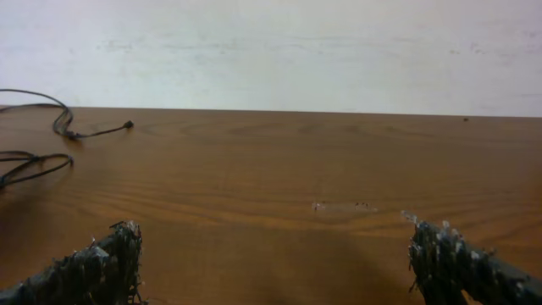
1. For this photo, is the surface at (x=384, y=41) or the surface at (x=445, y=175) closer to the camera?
the surface at (x=445, y=175)
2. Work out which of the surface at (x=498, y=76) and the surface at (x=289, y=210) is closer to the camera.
the surface at (x=289, y=210)
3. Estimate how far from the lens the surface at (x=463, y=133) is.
about 512 millimetres
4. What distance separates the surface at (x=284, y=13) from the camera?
about 520 millimetres
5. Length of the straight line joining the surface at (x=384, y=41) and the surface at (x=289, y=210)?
about 387 millimetres
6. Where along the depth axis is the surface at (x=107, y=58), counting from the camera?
about 605 millimetres
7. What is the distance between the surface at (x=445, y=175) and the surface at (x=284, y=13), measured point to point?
about 394 millimetres
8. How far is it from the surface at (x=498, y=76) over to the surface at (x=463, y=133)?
about 140 millimetres
